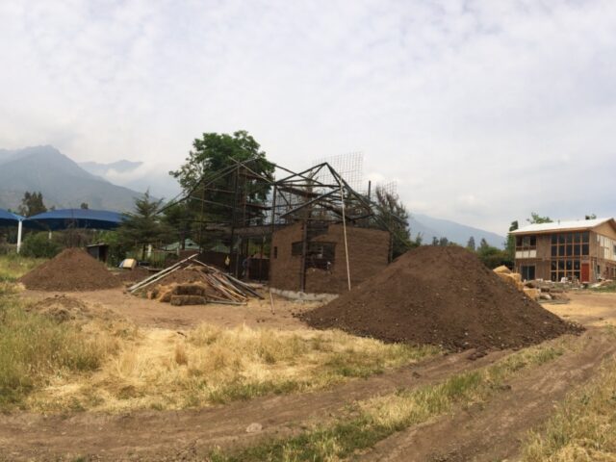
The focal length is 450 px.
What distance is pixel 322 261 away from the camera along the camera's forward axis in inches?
779

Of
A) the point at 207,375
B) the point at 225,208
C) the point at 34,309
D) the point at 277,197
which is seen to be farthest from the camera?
the point at 225,208

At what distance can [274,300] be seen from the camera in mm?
19656

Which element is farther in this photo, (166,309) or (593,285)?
(593,285)

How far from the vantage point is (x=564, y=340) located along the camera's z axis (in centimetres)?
1088

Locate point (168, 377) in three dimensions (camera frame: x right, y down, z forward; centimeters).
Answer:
(-210, 222, 677)

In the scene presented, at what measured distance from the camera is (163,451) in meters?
4.38

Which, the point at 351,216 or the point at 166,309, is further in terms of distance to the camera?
the point at 351,216

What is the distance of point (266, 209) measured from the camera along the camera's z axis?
89.7 ft

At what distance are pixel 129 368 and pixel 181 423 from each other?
2.37 metres

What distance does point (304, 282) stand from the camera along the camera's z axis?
757 inches

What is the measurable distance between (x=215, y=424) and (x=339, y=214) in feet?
57.8

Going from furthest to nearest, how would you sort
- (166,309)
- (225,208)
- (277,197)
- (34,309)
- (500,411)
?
(225,208), (277,197), (166,309), (34,309), (500,411)

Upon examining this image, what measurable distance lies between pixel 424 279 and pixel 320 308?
3.38 metres

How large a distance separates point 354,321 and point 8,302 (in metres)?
10.5

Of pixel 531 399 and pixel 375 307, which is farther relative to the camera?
pixel 375 307

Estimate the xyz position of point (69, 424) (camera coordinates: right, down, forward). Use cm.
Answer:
(-272, 222, 512)

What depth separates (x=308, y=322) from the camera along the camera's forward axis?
13.0 meters

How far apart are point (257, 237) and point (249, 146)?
64.7 feet

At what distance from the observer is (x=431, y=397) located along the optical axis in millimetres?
5883

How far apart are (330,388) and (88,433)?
320cm

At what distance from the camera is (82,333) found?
891 centimetres

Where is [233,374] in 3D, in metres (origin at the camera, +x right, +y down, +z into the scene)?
(-1.17, 2.26, 7.04)
